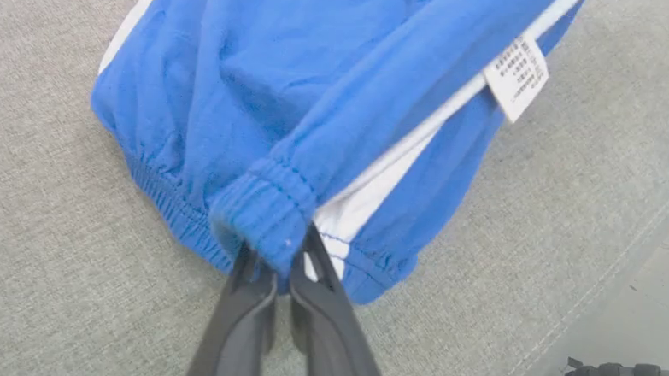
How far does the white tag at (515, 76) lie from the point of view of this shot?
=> 14.4 cm
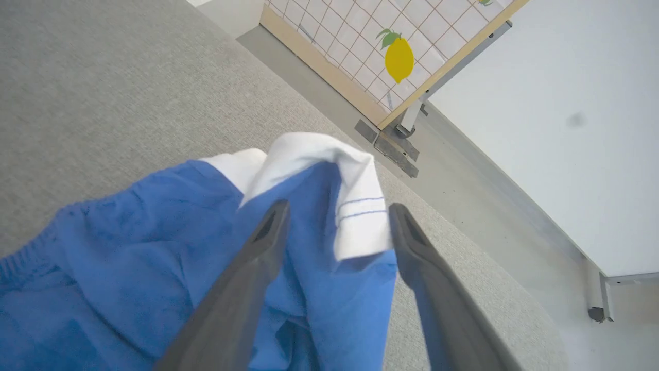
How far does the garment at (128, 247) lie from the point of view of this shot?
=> 10.5 cm
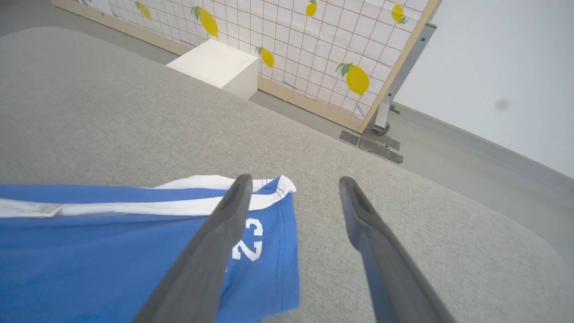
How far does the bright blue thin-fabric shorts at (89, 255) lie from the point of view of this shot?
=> 17.2 cm
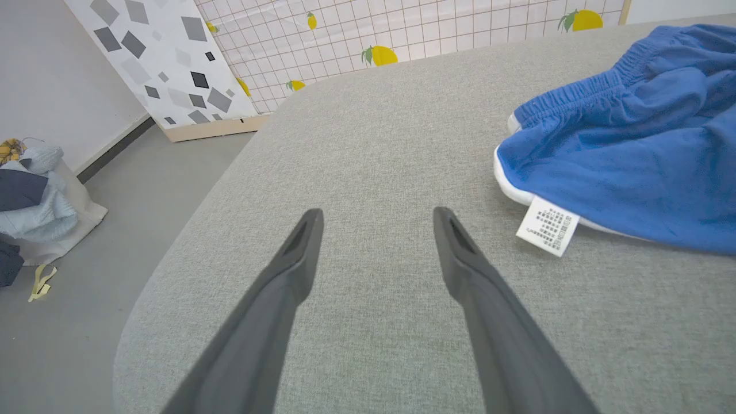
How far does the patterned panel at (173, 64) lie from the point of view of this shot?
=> 106.8 cm
